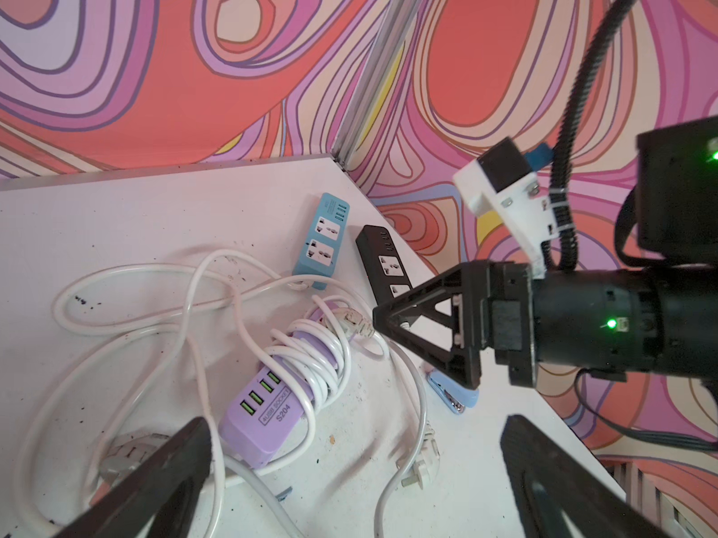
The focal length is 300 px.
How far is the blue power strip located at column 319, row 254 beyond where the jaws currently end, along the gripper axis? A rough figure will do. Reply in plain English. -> Moving straight along its axis, the tool tip reaches the level of the blue power strip located at column 319, row 254 after 315mm.
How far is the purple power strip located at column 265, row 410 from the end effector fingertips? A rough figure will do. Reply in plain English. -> The distance from the fingertips to the purple power strip located at column 265, row 410 is 166mm.
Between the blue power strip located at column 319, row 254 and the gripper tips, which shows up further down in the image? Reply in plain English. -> The gripper tips are further down in the image.
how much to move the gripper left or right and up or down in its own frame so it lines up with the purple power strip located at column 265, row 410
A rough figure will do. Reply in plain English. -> The alignment correction needed for the purple power strip located at column 265, row 410 in gripper coordinates is 70mm to the left and 112mm down.
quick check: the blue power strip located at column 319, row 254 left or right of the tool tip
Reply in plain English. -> To reach the blue power strip located at column 319, row 254, the hand has to go left.
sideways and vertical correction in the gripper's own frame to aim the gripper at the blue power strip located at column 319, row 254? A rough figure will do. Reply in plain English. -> The sideways and vertical offset from the gripper's axis to the blue power strip located at column 319, row 254 is 49mm to the left and 88mm down.
